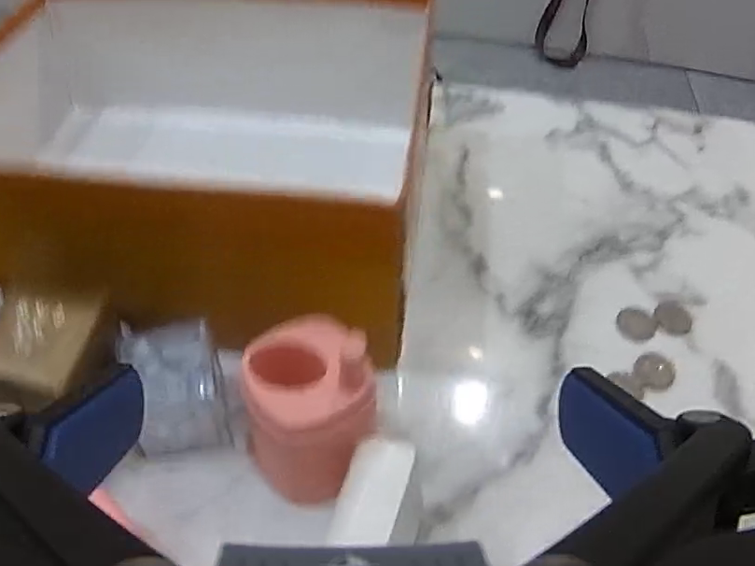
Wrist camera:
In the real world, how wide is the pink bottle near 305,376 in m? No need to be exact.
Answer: 0.05 m
